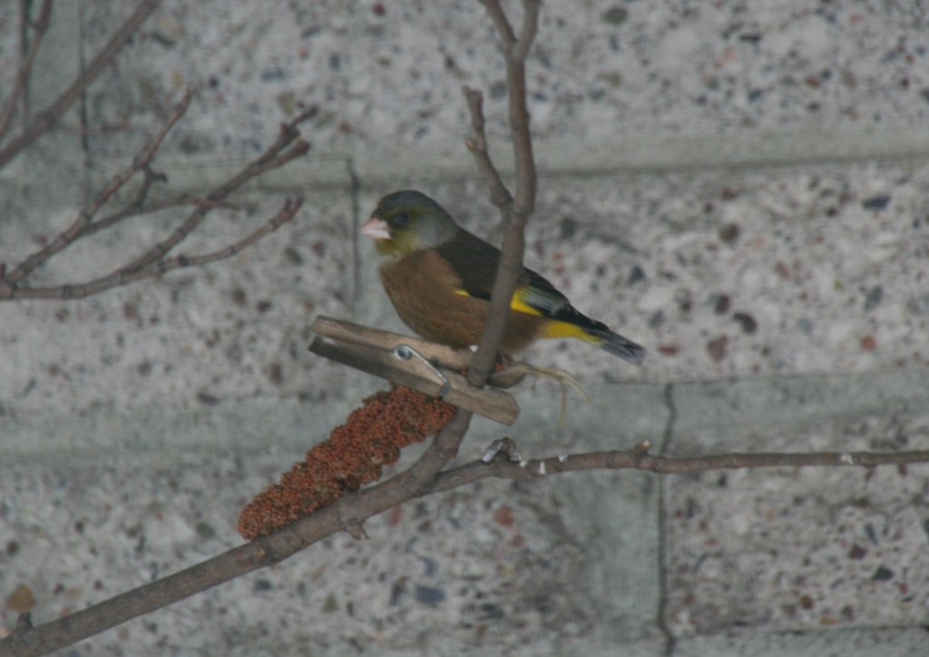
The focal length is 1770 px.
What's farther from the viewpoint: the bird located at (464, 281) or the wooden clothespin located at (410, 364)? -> The bird
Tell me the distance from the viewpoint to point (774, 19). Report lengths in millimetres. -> Roughly 821 mm
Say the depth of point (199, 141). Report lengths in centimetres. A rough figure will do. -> Roughly 84 cm
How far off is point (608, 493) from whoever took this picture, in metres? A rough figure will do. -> Roughly 0.83 m
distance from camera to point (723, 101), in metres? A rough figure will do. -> Roughly 0.82 m
